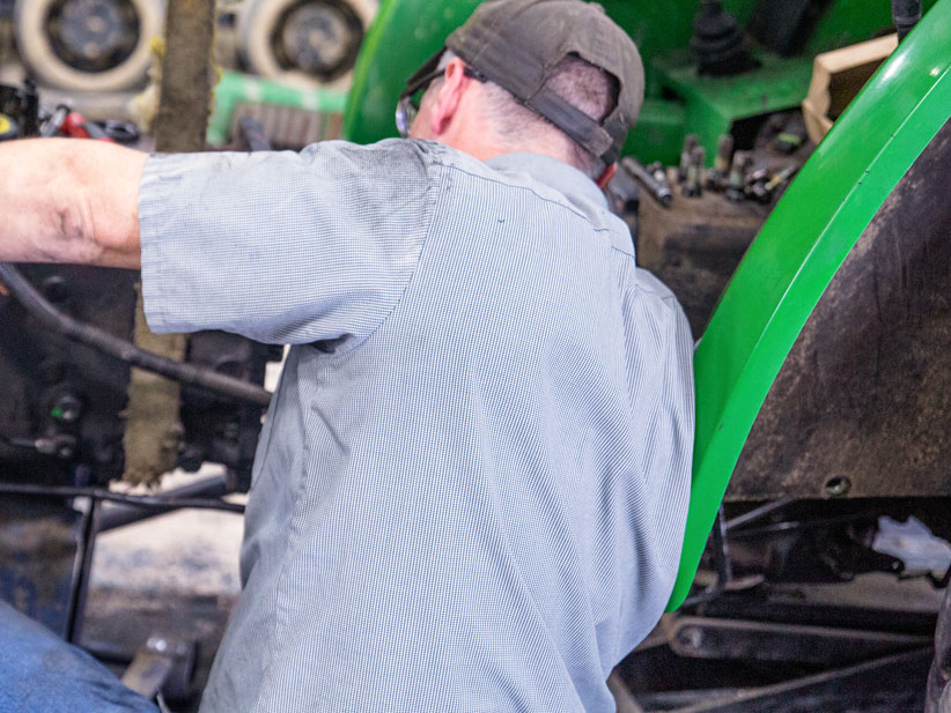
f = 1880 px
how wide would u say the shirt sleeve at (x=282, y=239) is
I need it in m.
Maybe 0.191 m.
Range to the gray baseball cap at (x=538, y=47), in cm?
About 209.8 cm from the camera.
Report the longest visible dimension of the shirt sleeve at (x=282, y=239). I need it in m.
Maybe 0.290 m.
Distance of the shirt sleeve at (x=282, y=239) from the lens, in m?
1.864 m.
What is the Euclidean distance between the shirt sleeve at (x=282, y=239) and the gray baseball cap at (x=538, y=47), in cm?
~42.9 cm
